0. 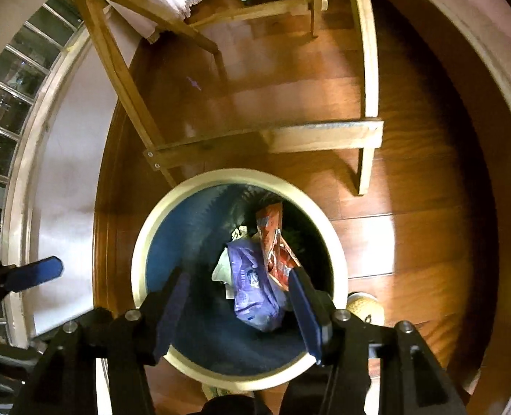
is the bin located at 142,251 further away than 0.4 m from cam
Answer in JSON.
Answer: {"answer": false}
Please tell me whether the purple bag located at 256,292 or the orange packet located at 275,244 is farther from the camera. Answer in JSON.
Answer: {"answer": "purple bag"}
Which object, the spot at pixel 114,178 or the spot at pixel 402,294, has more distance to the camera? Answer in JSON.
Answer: {"answer": "spot at pixel 114,178"}
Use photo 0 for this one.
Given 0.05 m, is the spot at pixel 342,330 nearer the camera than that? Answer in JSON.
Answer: {"answer": false}
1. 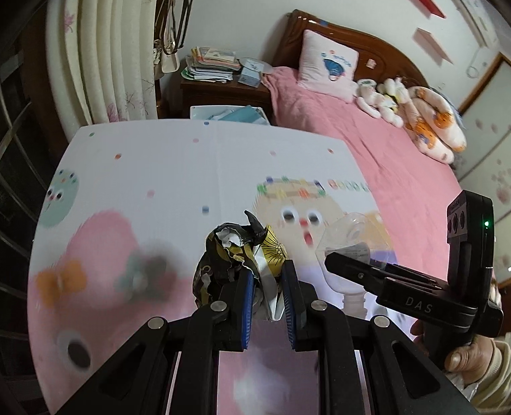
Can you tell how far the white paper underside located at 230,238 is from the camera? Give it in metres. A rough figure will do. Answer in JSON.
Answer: {"answer_m": 0.12}
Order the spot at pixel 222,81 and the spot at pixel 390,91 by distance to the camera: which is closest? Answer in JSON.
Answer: {"answer": "spot at pixel 222,81"}
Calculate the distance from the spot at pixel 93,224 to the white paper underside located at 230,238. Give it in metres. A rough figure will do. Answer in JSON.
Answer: {"answer_m": 0.24}
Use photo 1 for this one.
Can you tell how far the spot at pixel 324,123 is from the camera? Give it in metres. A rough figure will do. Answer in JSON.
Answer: {"answer_m": 0.88}
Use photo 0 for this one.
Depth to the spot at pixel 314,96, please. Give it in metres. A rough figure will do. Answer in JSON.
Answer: {"answer_m": 0.54}
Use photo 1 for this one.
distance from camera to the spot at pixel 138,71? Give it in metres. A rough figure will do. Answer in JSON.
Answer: {"answer_m": 0.57}
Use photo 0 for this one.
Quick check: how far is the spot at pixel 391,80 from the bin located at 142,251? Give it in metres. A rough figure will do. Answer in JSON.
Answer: {"answer_m": 0.71}
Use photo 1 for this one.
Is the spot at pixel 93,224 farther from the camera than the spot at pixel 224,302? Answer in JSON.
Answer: {"answer": true}
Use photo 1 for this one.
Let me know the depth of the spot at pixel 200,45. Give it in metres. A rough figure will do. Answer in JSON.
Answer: {"answer_m": 0.96}
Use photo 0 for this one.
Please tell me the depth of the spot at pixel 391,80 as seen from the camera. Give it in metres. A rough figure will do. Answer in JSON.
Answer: {"answer_m": 0.48}
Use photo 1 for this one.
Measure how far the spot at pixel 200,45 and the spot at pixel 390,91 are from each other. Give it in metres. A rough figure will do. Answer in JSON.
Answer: {"answer_m": 1.45}
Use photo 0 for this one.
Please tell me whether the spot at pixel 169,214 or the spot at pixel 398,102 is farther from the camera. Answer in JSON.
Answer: {"answer": "spot at pixel 398,102"}
